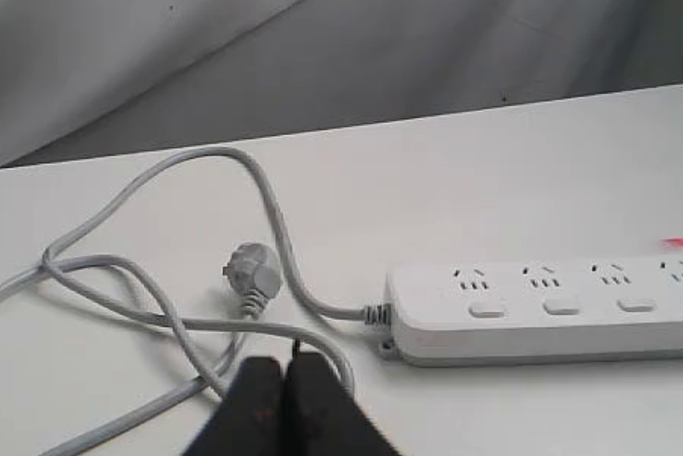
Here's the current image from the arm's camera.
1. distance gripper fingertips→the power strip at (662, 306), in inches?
14.5
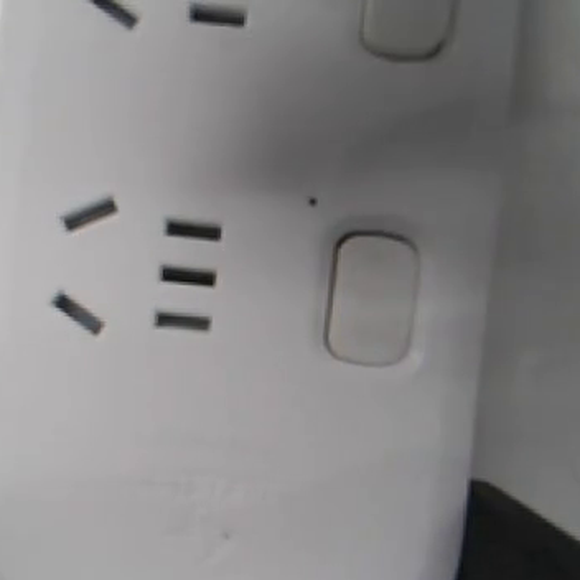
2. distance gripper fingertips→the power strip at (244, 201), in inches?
2.1
